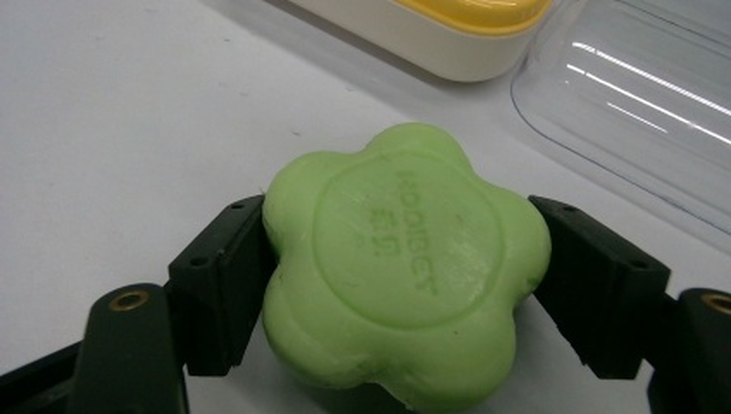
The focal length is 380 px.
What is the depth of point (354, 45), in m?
0.147
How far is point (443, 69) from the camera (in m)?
0.128
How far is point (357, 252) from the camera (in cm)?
6.7
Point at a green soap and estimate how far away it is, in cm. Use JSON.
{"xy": [412, 245], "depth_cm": 6.7}
